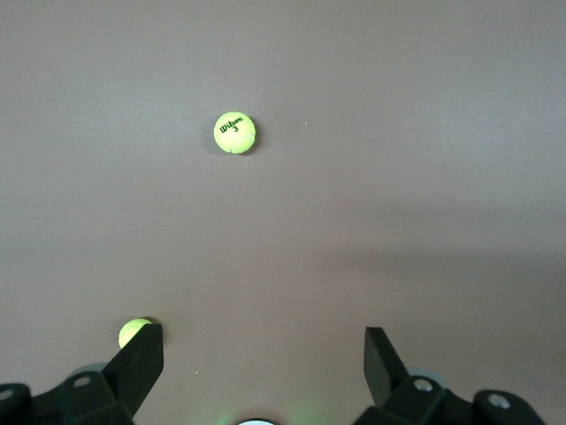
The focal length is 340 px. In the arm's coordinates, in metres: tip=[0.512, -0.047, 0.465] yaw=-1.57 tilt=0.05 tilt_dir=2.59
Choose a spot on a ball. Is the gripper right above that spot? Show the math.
Ball: pixel (234, 128)
Spot straight below the gripper: (286, 217)
Gap right in the image ≈ -0.078 m
Gap up in the image ≈ 0.154 m
Image right, in the arm's axes = (cos(yaw), sin(yaw)) = (cos(-1.57), sin(-1.57)) = (0.001, -1.000)
Image up, in the arm's axes = (-sin(yaw), cos(yaw)) = (1.000, 0.001)
Move = gap right × image right + gap up × image up = -0.078 × (0.001, -1.000) + 0.154 × (1.000, 0.001) = (0.154, 0.078) m
New position = tip + move = (0.512, -0.047) + (0.154, 0.078) = (0.666, 0.031) m
Length of the move = √(0.154² + 0.078²) = 0.173 m
Lined up (within 0.02 m)? 0.173 ≥ 0.02, so no
